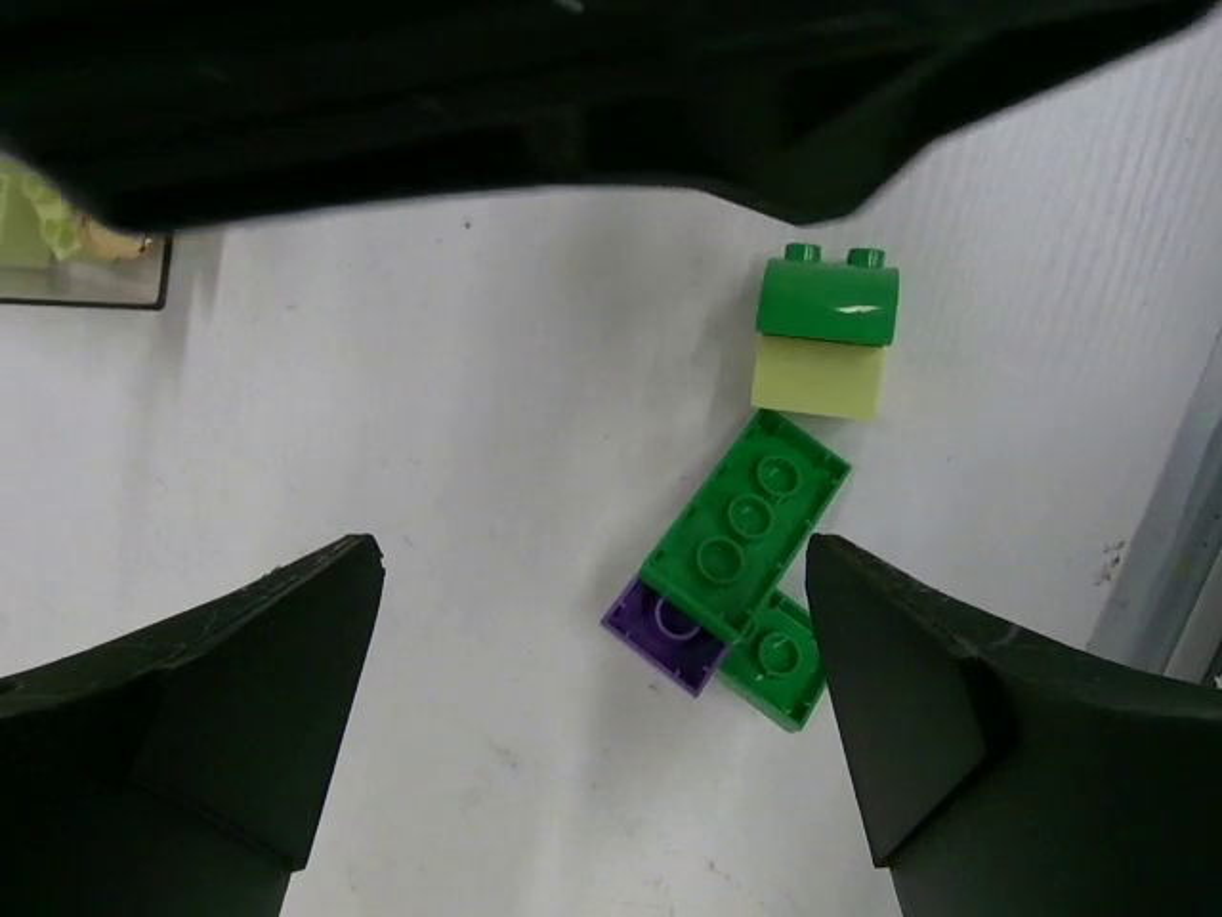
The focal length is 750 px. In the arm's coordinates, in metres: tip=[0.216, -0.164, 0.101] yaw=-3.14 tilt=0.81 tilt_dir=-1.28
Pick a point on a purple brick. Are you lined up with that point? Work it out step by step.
Purple brick: pixel (663, 633)
Going straight down, the gripper lands at: (681, 485)
Error right in the image ≈ 0.004 m
Error up in the image ≈ -0.033 m
Image right, in the arm's axes = (cos(yaw), sin(yaw)) = (cos(-3.14), sin(-3.14)) = (-1.000, -0.002)
Image up, in the arm's axes = (-sin(yaw), cos(yaw)) = (0.002, -1.000)
Move = error right × image right + error up × image up = 0.004 × (-1.000, -0.002) + (-0.033) × (0.002, -1.000) = (-0.004, 0.033) m
New position = tip + move = (0.216, -0.164) + (-0.004, 0.033) = (0.212, -0.131) m
Distance to move = √((-0.004)² + 0.033²) = 0.033 m
Lined up (within 0.02 m)? 0.033 ≥ 0.02, so no
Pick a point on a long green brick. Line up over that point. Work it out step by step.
Long green brick: pixel (747, 524)
Going straight down, the gripper lands at: (681, 485)
Error right in the image ≈ 0.024 m
Error up in the image ≈ -0.006 m
Image right, in the arm's axes = (cos(yaw), sin(yaw)) = (cos(-3.14), sin(-3.14)) = (-1.000, -0.002)
Image up, in the arm's axes = (-sin(yaw), cos(yaw)) = (0.002, -1.000)
Move = error right × image right + error up × image up = 0.024 × (-1.000, -0.002) + (-0.006) × (0.002, -1.000) = (-0.024, 0.006) m
New position = tip + move = (0.216, -0.164) + (-0.024, 0.006) = (0.192, -0.158) m
Distance to move = √((-0.024)² + 0.006²) = 0.025 m
Lined up before the move (within 0.02 m)? 0.025 ≥ 0.02, so no
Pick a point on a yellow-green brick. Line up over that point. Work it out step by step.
Yellow-green brick: pixel (42, 211)
Going straight down, the gripper lands at: (681, 485)
Error right in the image ≈ -0.221 m
Error up in the image ≈ 0.093 m
Image right, in the arm's axes = (cos(yaw), sin(yaw)) = (cos(-3.14), sin(-3.14)) = (-1.000, -0.002)
Image up, in the arm's axes = (-sin(yaw), cos(yaw)) = (0.002, -1.000)
Move = error right × image right + error up × image up = -0.221 × (-1.000, -0.002) + 0.093 × (0.002, -1.000) = (0.221, -0.093) m
New position = tip + move = (0.216, -0.164) + (0.221, -0.093) = (0.437, -0.257) m
Distance to move = √(0.221² + (-0.093)²) = 0.240 m
Lined up before the move (within 0.02 m)? 0.240 ≥ 0.02, so no
